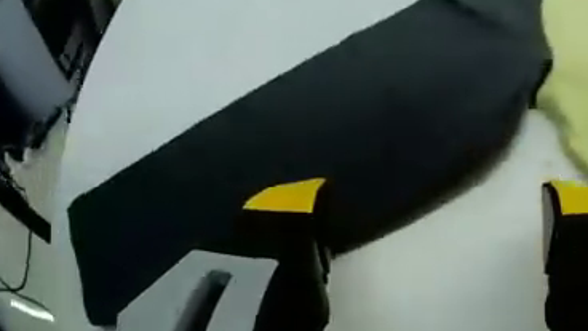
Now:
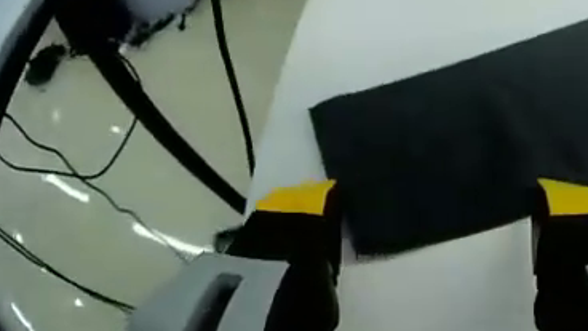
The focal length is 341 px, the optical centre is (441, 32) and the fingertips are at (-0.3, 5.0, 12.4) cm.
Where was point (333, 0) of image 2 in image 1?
[108, 76]
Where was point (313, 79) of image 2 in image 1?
[81, 168]
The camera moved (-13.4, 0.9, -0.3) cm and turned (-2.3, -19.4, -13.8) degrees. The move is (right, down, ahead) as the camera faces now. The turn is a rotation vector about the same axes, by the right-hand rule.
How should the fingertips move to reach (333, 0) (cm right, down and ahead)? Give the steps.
Match in image 1: (108, 76)
Lens distortion: too large to triangulate
Estimated depth ≈ 25.9 cm
Right of the camera ≈ -8.6 cm
Down from the camera ≈ -2.5 cm
Offset = (right, down, depth) - fingertips = (-8.6, -2.5, 25.9) - (-0.3, 5.0, 12.4) = (-8.3, -7.5, 13.5) cm
Is that point where the fingertips would close? no
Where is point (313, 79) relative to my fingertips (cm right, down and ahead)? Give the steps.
Match in image 1: (81, 168)
Lens distortion: too large to triangulate
Estimated depth ≈ 19.7 cm
Right of the camera ≈ -7.8 cm
Down from the camera ≈ 2.8 cm
Offset = (right, down, depth) - fingertips = (-7.8, 2.8, 19.7) - (-0.3, 5.0, 12.4) = (-7.5, -2.2, 7.3) cm
Is that point where the fingertips would close? no
